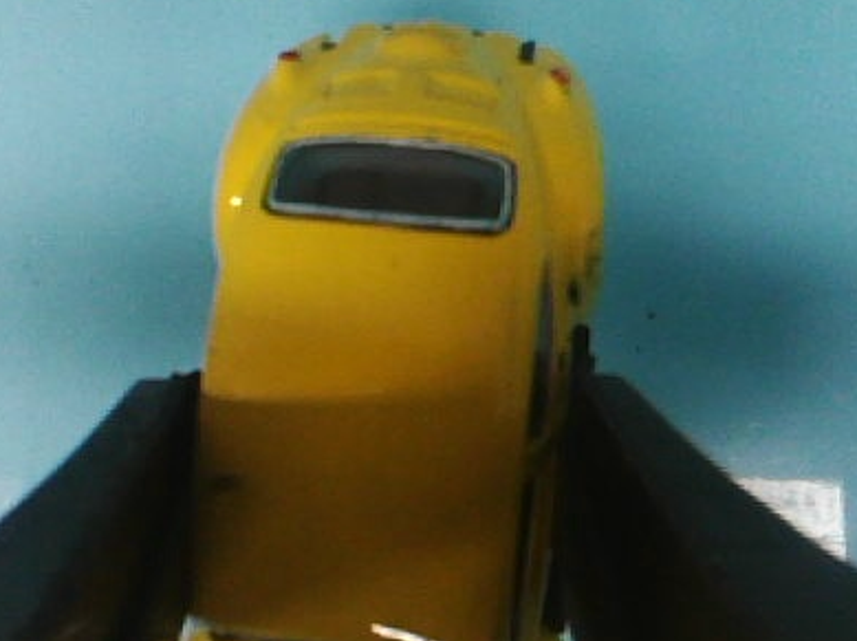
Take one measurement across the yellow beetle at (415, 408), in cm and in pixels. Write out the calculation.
Actual span ≈ 3.8 cm
Opposite edges: (201, 390), (561, 421)
Span in pixels = √((561 - 201)² + (421 - 390)²) = 361 px
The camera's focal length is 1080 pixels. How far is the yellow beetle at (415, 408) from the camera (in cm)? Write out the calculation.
Distance from the camera = focal length × actual span / span in pixels = 1080 × 3.8 / 361 = 11.4 cm
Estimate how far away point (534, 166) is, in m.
0.117
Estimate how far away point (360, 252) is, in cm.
11.0
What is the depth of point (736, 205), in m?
0.181
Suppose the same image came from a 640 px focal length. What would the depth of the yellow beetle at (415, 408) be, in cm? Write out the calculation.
Distance from the camera = focal length × actual span / span in pixels = 640 × 3.8 / 361 = 6.7 cm
